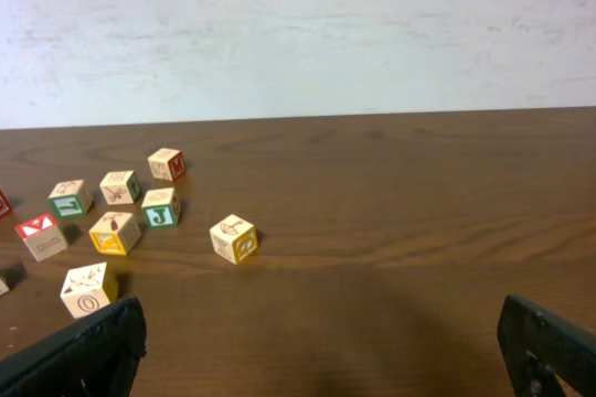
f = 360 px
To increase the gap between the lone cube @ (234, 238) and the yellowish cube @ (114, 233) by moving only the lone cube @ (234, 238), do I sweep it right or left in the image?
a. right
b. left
a
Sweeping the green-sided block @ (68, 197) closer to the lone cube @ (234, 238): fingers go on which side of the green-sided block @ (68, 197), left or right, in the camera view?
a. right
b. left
b
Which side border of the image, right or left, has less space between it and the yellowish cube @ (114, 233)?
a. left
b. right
a
